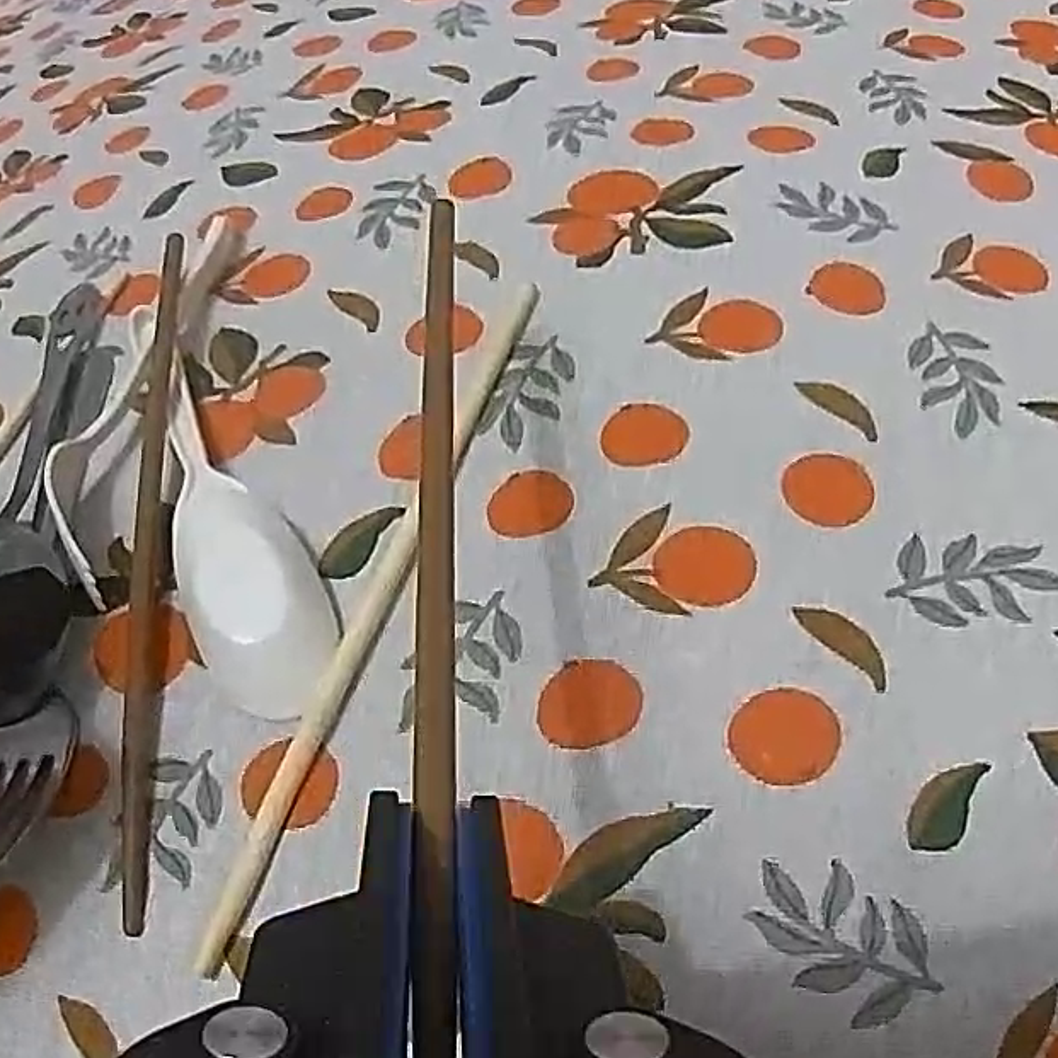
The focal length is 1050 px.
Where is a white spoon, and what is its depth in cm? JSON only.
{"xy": [253, 595], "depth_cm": 22.5}
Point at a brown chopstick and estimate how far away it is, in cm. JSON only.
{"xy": [167, 295], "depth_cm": 31.5}
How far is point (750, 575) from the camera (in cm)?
21.5
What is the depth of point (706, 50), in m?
0.35
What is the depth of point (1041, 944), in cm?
15.5
